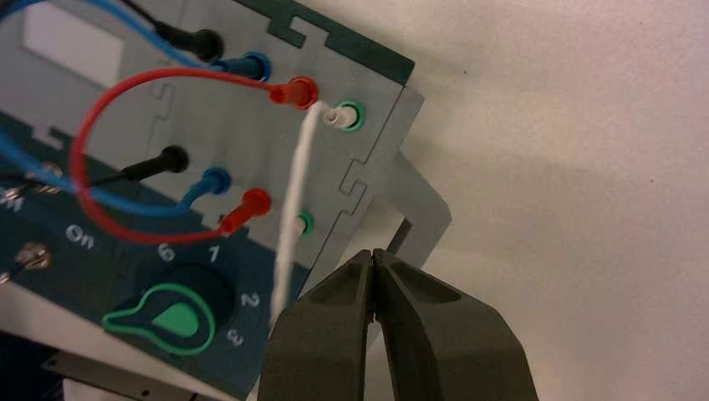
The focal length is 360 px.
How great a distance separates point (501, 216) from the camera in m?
0.258

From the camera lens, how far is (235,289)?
0.787ft

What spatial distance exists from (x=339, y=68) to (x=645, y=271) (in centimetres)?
25.7

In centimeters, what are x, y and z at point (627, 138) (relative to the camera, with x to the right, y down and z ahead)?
(17.9, -3.9, 23.0)

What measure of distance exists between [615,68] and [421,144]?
0.127 m

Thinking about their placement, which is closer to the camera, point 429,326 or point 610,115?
point 429,326

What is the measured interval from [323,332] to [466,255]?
0.217 meters

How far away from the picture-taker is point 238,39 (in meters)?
0.191

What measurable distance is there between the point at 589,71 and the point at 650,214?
0.108 m

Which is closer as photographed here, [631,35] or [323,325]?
[323,325]

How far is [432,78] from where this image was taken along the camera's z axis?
0.238 m

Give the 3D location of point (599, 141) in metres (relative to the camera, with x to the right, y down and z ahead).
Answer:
(0.163, -0.038, 0.233)

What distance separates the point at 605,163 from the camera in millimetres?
236

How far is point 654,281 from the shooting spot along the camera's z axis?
0.253m

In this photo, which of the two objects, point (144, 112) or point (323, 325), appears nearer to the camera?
point (323, 325)

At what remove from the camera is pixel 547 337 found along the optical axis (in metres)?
0.279

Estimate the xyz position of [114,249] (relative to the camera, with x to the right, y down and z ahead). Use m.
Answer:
(-0.167, 0.036, 0.247)

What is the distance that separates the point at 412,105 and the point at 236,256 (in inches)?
5.73

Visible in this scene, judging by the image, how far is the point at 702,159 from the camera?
0.742 ft

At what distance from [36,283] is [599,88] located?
0.422 m

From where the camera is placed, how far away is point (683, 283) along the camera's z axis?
0.251 meters
